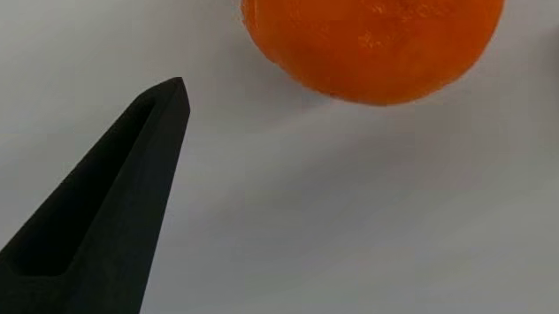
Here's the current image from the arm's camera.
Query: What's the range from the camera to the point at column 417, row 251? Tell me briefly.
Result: 23.6 centimeters, roughly.
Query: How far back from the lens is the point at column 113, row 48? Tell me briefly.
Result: 20.5 centimeters.
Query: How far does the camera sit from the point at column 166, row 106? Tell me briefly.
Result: Close to 11.3 centimeters.
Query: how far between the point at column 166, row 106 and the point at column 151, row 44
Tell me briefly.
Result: ~9.7 centimeters
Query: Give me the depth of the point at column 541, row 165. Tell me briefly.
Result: That's 21.9 centimeters.
